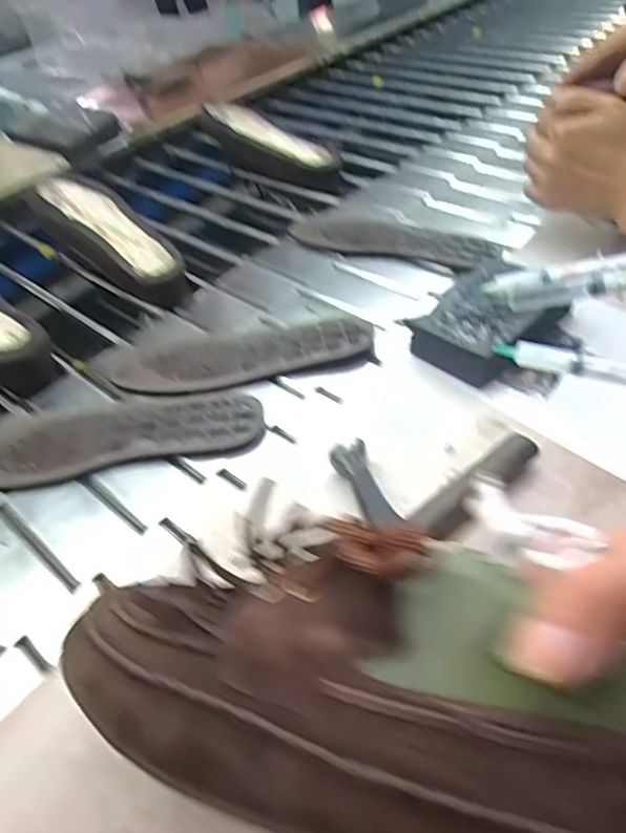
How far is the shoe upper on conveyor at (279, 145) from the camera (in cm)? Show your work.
Edges: (201, 117), (342, 185)
Physical size ≈ 24.1 cm
Size in pixels = √((342 − 201)² + (185 − 117)²) = 157 px
Focal length ≈ 600 px
Distance from the camera = focal length × physical size / size in pixels = 600 × 24.1 / 157 = 92.1 cm
